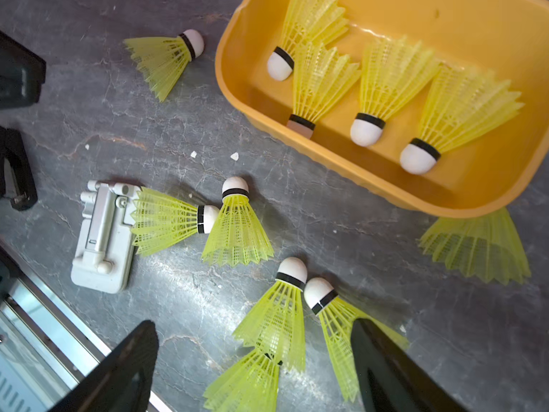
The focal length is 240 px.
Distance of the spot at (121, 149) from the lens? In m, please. Somewhere near 0.276 m.
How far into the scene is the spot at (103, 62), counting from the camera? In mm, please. The camera is 293 mm from the spot at (103, 62).
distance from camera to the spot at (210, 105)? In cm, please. About 27.0 cm from the camera.
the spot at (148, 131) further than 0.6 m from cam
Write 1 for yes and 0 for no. 0
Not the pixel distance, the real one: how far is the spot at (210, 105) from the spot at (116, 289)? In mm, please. About 213 mm, straight-line.
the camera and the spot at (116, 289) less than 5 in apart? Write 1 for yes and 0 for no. 0
